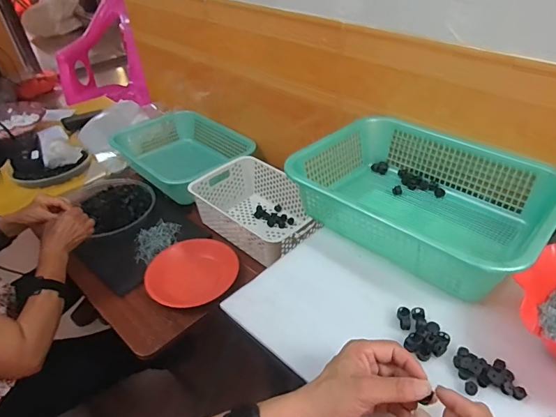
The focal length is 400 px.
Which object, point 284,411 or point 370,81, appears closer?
point 284,411

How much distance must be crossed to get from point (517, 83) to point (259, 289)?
1.775ft

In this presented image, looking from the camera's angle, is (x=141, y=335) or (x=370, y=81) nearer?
(x=141, y=335)

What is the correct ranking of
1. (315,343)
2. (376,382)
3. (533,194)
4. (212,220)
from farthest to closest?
1. (212,220)
2. (533,194)
3. (315,343)
4. (376,382)

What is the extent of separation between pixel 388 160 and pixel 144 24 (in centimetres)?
91.6

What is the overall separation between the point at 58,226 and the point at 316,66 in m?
0.65

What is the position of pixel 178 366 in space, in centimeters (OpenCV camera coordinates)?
(-27.5, 44.1, 113.3)

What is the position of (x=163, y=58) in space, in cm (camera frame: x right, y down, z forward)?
(-39.1, -51.7, 139.7)

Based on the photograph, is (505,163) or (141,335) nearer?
(505,163)

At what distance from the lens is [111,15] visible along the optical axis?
7.243 ft

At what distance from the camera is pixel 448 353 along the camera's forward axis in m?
0.48

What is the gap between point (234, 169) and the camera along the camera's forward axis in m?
1.07

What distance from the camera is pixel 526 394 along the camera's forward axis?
16.90 inches

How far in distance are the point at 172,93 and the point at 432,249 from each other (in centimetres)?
119.8

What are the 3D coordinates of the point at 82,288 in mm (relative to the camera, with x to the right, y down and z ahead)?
(-400, 164, 843)

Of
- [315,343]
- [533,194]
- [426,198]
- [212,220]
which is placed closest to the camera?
[315,343]

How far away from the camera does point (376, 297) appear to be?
54.9cm

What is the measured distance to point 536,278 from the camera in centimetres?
51.7

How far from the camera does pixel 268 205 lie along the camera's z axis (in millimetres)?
1079

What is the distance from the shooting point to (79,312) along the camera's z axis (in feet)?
4.93

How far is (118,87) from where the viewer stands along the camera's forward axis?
7.448ft

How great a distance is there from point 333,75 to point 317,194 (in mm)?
401

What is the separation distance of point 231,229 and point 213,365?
0.43 m
